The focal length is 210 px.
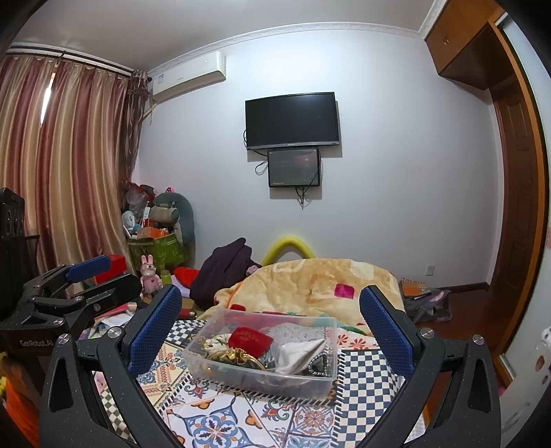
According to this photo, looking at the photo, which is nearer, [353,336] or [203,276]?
[353,336]

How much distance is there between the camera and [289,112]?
1.469 meters

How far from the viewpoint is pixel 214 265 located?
1.080 metres

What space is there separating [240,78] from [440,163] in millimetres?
1882

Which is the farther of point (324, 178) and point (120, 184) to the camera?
point (120, 184)

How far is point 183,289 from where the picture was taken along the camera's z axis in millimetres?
1186

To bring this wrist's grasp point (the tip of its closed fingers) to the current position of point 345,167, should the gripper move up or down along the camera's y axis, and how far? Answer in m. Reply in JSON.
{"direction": "up", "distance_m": 0.506}

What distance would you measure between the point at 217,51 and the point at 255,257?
1974 millimetres

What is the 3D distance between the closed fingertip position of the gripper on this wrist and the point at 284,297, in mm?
772

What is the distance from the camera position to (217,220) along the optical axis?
188.0 cm

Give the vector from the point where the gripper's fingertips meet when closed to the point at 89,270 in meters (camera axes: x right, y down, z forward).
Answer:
(-0.194, 0.009, 0.035)

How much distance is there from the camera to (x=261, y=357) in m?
0.305

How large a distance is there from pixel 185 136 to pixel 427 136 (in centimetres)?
217.2

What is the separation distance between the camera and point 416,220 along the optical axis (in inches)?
56.21

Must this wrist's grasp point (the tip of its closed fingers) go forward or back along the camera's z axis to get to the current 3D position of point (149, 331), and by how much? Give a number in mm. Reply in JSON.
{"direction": "back", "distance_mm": 53}

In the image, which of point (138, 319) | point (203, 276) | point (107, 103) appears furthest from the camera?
point (107, 103)

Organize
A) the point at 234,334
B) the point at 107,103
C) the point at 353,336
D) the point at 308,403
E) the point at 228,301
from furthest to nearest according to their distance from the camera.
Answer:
the point at 107,103 → the point at 228,301 → the point at 353,336 → the point at 234,334 → the point at 308,403

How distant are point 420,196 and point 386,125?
62.7cm

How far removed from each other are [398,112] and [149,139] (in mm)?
2435

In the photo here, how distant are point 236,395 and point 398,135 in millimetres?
1825

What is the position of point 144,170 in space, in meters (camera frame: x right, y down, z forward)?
(-1.374, -0.639, 2.008)

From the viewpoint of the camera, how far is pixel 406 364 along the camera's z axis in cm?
6.1

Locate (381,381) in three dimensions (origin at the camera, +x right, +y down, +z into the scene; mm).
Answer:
(203, 275, 269)

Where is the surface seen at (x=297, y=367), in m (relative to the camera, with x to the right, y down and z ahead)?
(0.046, 0.221, 0.284)

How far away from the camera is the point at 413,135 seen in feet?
4.254

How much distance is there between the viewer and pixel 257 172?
1706 millimetres

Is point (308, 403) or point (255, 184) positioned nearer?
point (308, 403)
